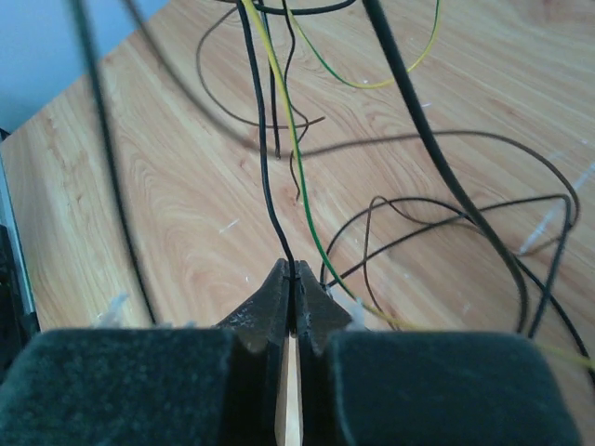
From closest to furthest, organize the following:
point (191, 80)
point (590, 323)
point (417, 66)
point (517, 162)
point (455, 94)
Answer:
point (590, 323) < point (517, 162) < point (455, 94) < point (417, 66) < point (191, 80)

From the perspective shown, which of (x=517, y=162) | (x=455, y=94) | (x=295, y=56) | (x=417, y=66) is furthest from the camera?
(x=295, y=56)

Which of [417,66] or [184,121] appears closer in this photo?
[417,66]

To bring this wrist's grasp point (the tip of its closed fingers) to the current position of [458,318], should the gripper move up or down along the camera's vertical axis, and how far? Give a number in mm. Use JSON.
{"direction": "down", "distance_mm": 44}

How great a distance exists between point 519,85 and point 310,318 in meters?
0.296

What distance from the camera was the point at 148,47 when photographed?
493 mm

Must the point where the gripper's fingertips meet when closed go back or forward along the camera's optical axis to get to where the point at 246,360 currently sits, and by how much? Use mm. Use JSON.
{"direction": "back", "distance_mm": 108}

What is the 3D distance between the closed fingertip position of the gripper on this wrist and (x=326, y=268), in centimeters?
13.4

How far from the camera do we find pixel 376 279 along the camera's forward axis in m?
0.262

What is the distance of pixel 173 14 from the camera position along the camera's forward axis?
506 mm

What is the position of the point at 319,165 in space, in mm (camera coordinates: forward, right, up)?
(319, 22, 48)

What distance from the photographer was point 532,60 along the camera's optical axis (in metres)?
0.290

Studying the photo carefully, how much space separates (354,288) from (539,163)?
16.0 cm

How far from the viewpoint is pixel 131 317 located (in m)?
0.321

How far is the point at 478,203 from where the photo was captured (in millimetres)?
259

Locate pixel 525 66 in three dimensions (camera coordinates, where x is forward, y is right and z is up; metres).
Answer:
(0.290, 0.187, 0.125)

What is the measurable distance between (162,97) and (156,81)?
0.034 m

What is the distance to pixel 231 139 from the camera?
0.368 meters

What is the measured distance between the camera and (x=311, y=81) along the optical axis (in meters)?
0.363

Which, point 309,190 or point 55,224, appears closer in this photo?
point 309,190

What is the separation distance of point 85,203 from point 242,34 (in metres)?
0.269

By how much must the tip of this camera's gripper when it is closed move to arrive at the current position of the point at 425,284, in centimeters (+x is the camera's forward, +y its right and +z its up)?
(10.0, 9.7, -2.5)

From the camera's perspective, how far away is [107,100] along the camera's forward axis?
0.473 m

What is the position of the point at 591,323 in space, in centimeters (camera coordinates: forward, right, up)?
(20.9, 17.4, -6.0)

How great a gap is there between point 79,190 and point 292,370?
417mm
